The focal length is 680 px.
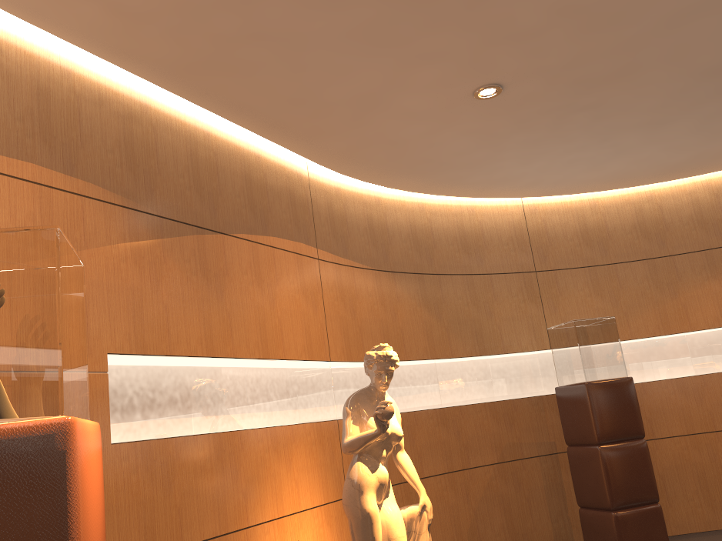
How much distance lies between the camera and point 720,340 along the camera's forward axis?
6410 mm

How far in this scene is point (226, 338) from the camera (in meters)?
3.88

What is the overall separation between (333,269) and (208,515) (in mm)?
2153

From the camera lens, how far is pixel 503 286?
637cm

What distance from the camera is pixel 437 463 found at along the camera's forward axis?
550 cm

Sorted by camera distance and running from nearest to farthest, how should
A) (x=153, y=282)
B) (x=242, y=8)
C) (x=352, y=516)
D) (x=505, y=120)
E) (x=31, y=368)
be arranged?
(x=31, y=368) < (x=242, y=8) < (x=153, y=282) < (x=352, y=516) < (x=505, y=120)

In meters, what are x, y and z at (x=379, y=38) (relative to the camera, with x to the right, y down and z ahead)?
(0.09, -1.20, 3.52)

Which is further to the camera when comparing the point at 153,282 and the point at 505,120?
the point at 505,120

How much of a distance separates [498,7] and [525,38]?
0.39 metres

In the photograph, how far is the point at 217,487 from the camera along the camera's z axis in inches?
140

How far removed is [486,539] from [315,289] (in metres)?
2.57

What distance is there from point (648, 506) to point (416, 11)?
163 inches

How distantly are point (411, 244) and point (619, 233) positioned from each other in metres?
2.23

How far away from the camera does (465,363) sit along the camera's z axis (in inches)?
235

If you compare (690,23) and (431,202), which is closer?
(690,23)

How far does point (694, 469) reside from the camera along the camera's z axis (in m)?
6.22

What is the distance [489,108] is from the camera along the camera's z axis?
178 inches

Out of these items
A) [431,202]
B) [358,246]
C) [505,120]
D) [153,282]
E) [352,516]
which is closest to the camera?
[153,282]

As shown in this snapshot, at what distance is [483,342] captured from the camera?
20.1 ft

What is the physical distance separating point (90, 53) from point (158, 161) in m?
0.63

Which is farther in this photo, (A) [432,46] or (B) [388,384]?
(B) [388,384]

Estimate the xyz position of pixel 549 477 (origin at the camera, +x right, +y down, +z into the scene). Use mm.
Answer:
(1650, 1816, 6032)

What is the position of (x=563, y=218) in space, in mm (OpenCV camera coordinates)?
(1983, -507, 6726)
